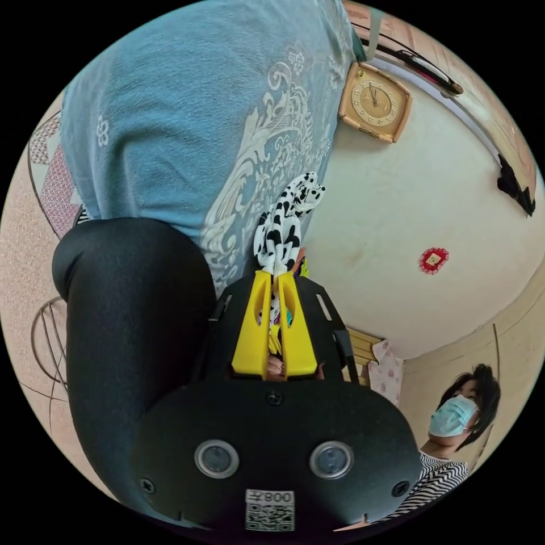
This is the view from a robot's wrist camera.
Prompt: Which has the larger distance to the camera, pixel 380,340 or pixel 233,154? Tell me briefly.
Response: That would be pixel 380,340.

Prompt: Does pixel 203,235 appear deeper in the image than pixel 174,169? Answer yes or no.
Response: Yes.

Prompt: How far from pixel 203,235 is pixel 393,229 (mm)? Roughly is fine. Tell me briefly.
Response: Just about 1539 millimetres.

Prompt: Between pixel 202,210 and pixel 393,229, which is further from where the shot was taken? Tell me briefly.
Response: Pixel 393,229 is further away.

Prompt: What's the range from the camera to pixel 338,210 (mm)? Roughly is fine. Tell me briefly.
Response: It's 1244 millimetres away.

